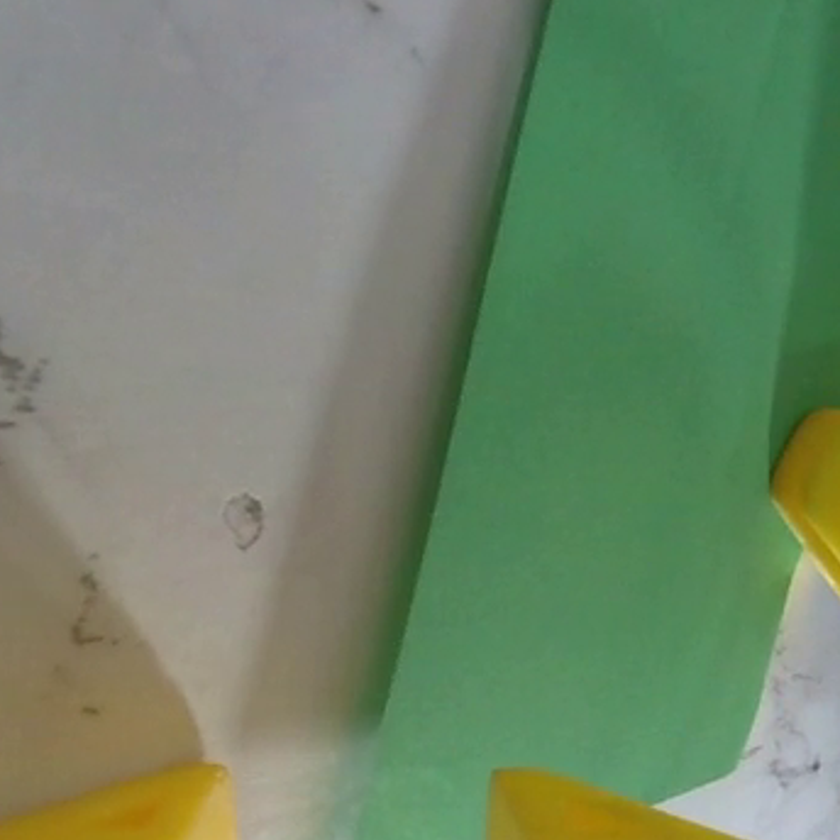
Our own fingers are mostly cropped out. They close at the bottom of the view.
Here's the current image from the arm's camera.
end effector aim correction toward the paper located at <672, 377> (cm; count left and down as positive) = [-3.8, -3.0]
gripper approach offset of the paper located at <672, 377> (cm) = 4.2
